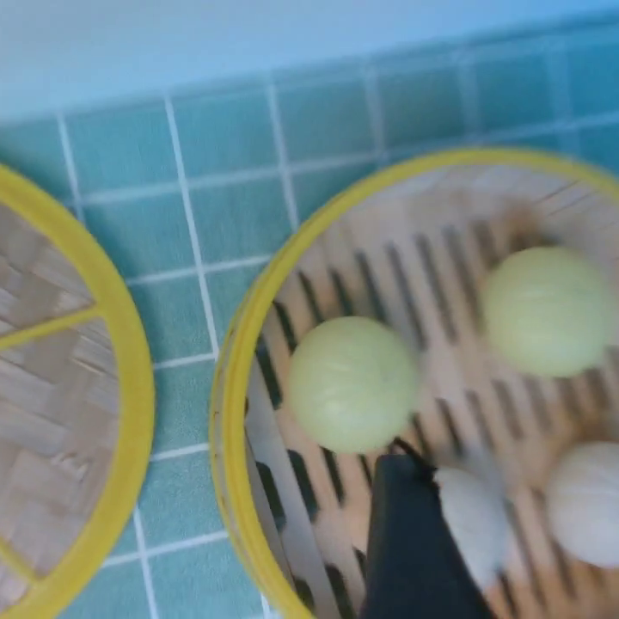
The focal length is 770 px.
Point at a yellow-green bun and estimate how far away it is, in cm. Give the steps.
Pixel: (546, 289)
Edges: (483, 315), (613, 308)
Size in pixels = √((613 - 483)² + (315 - 308)²) = 130 px
Physical size ≈ 5.2 cm
Distance = focal length · physical size / size in pixels = 770 · 5.2 / 130 = 30.8 cm
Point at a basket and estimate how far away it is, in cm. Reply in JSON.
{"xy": [389, 259], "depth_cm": 33.8}
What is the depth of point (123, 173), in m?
0.35
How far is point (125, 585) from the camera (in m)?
0.34
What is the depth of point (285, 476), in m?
0.32
